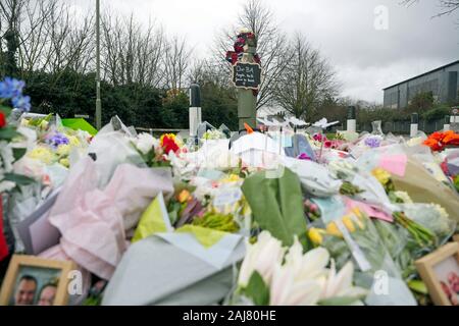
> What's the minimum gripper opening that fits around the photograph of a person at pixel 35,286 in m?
roughly 0.087 m
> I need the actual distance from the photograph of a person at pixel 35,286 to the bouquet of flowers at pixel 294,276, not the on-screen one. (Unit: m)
roughly 0.526 m
